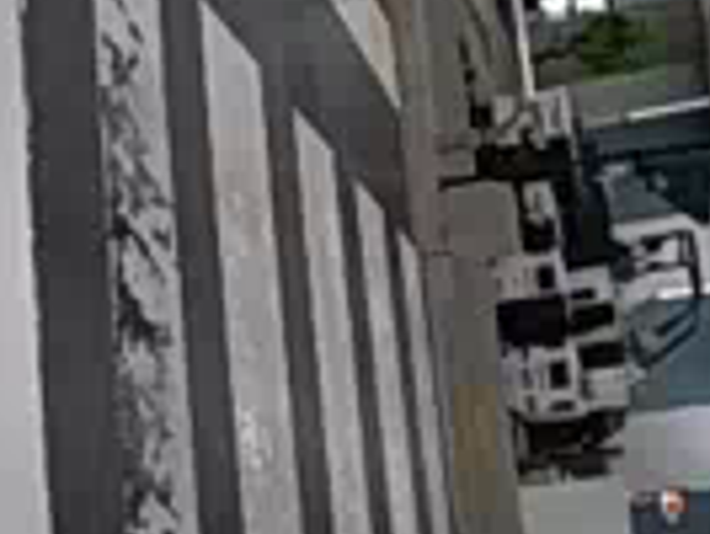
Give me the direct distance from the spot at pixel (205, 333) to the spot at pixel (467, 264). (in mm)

roughly 4641 mm

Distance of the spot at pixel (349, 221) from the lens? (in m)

roughly 4.981 m

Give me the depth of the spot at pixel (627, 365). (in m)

roughly 9.809 m

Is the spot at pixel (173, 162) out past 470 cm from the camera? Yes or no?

no

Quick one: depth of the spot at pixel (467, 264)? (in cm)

roughly 753.2 cm

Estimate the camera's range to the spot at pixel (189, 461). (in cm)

roughly 276.3 cm

